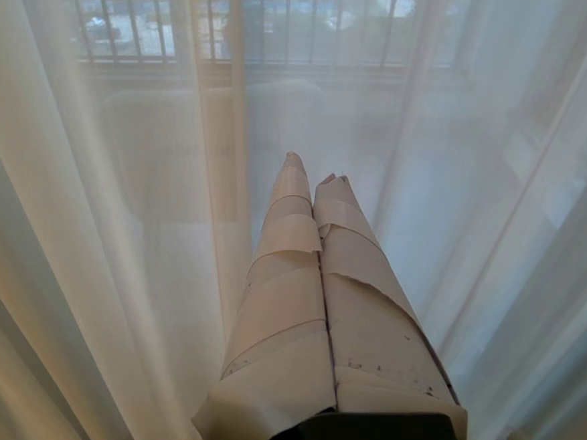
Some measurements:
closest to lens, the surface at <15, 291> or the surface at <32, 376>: The surface at <15, 291>.
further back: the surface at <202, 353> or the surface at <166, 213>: The surface at <202, 353>.
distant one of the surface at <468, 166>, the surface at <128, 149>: The surface at <468, 166>.
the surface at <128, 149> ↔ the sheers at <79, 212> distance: 12.1 centimetres.
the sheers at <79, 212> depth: 57.0 centimetres.
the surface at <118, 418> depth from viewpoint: 92.3 centimetres.
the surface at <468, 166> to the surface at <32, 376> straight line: 78.0 centimetres.
